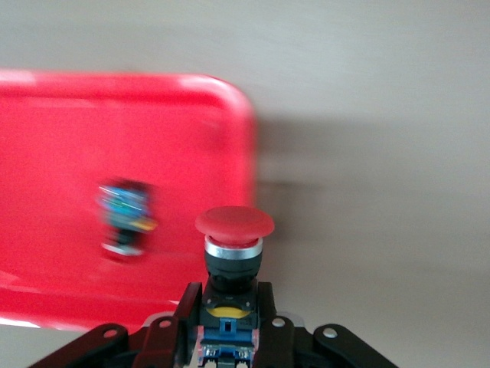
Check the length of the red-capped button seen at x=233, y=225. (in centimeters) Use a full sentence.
The real-world length of the red-capped button seen at x=233, y=225 comes to approximately 3.8 cm.
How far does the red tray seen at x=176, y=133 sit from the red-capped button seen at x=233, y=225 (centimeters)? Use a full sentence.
Taking depth into account, the red-capped button seen at x=233, y=225 and the red tray seen at x=176, y=133 are 16.3 cm apart.
